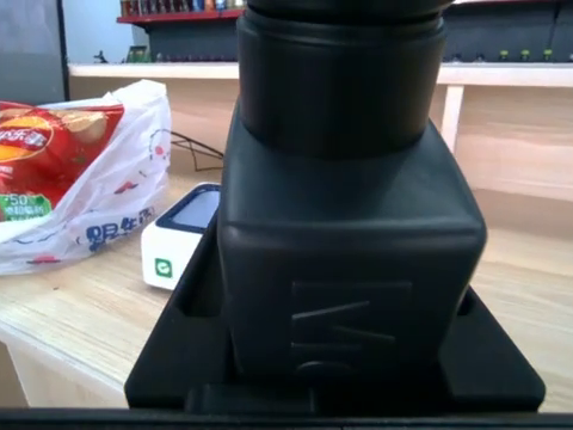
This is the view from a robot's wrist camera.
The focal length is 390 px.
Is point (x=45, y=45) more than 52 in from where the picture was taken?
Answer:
No
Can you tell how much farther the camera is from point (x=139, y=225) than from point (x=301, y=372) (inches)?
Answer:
Depth-wise, point (x=139, y=225) exceeds point (x=301, y=372) by 14.8 in.
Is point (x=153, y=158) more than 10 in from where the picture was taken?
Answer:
Yes
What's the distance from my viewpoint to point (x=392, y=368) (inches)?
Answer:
The estimated depth of point (x=392, y=368) from the camera is 2.8 in.
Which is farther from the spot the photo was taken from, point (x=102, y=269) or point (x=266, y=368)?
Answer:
Ranking point (x=102, y=269) and point (x=266, y=368) by depth, the farther comes out as point (x=102, y=269).
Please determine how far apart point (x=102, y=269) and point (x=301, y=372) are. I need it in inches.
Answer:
Point (x=301, y=372) lies at a distance from point (x=102, y=269) of about 13.8 in.
